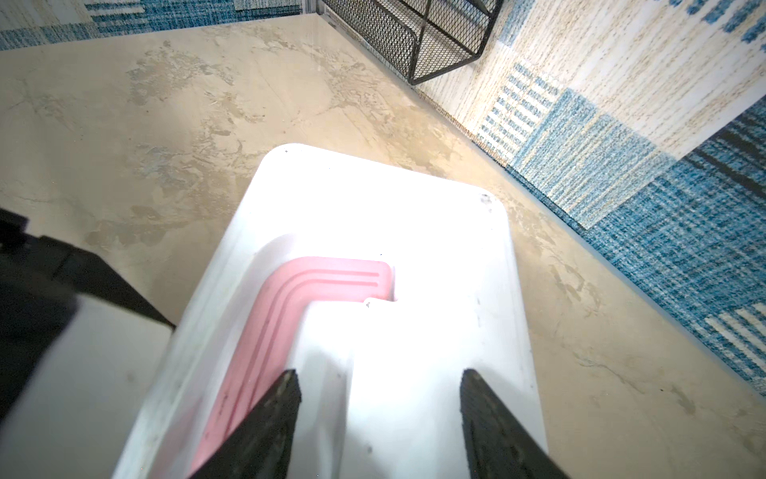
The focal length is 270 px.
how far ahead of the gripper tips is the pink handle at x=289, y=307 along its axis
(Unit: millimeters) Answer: 29
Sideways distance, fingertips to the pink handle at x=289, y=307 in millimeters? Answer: left 36
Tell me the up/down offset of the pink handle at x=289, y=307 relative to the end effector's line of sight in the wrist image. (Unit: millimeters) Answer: up 11
